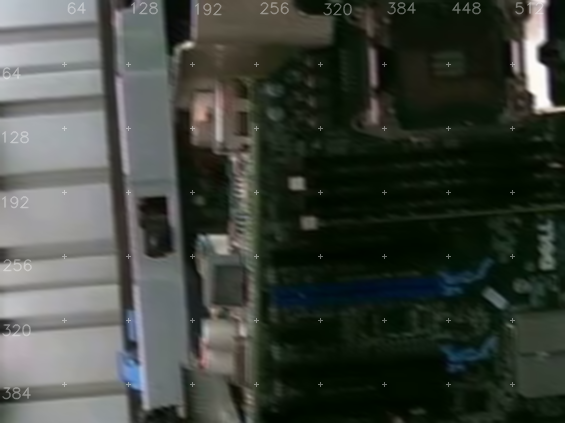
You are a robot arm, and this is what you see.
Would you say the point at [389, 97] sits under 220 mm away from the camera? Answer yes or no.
No
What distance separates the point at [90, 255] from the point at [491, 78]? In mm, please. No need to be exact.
234
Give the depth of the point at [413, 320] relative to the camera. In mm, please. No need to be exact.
406
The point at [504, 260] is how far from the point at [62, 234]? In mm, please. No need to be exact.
240
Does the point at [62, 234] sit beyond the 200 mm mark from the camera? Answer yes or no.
Yes
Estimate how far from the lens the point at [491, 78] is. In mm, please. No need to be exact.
404
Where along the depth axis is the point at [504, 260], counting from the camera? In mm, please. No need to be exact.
411
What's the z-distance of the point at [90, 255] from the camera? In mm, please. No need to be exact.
395
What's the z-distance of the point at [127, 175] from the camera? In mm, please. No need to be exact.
232
